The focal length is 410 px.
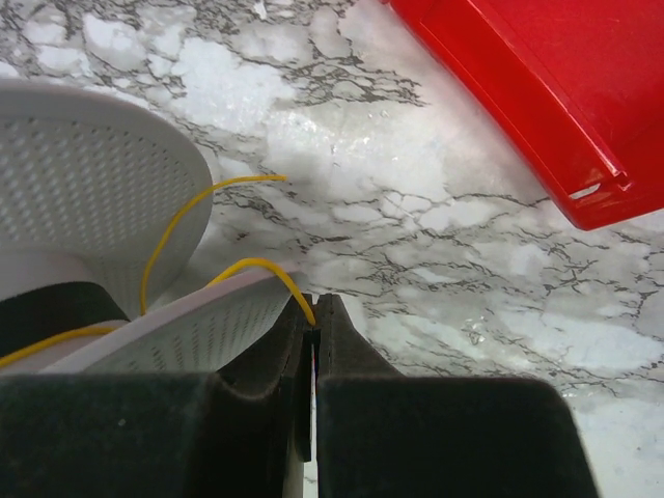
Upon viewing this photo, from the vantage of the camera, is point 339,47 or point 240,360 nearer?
point 240,360

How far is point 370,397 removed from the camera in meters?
0.03

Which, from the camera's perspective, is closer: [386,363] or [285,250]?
[386,363]

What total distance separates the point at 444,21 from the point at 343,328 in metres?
0.12

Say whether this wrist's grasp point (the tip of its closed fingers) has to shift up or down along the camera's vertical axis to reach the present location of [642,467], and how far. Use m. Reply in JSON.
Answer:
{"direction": "down", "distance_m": 0.089}

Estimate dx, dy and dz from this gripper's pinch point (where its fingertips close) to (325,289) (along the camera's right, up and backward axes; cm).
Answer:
(0.1, -0.1, -6.8)

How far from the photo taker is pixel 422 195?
0.652 feet

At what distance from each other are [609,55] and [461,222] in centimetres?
9.2

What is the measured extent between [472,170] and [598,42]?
7.2 cm

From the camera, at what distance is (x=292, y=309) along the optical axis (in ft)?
0.40

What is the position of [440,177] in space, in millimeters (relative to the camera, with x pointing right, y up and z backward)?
(51, 35, -196)

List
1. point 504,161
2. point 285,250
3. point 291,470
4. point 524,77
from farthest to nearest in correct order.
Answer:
point 285,250 → point 504,161 → point 524,77 → point 291,470

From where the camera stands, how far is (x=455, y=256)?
20.1 centimetres

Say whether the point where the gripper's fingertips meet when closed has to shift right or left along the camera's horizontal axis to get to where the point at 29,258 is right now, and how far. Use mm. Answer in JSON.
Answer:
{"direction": "left", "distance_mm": 86}

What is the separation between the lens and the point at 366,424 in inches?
1.24

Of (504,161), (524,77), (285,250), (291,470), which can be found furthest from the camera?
(285,250)

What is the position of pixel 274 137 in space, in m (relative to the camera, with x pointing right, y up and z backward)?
(-0.031, 0.058, -0.208)

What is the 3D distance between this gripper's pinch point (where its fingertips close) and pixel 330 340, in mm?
52

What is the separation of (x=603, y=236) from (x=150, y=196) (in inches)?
7.71

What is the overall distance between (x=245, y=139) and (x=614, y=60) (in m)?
0.17

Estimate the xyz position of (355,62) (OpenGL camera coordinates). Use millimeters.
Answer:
(10, 90, -194)

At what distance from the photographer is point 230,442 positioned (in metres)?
0.04

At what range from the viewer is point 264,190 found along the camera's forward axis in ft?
0.70

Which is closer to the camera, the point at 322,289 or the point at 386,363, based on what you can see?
the point at 386,363

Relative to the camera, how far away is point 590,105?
0.17 m

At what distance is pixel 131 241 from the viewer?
0.15 m

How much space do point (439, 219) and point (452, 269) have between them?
0.085 ft
